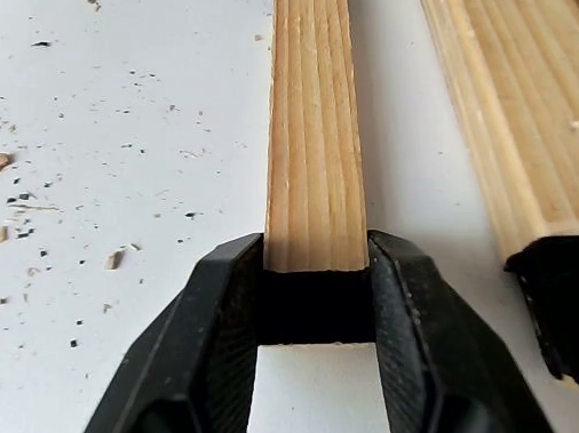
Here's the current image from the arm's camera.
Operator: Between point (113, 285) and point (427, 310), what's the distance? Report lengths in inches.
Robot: Close to 3.2 inches.
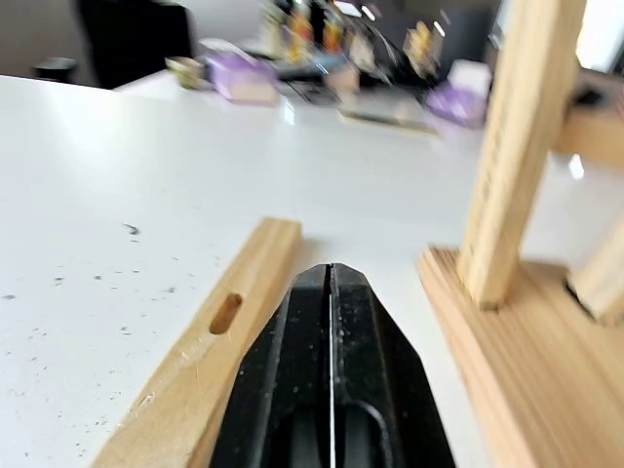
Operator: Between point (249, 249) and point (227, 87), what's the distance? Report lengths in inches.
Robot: Close to 18.5 inches.
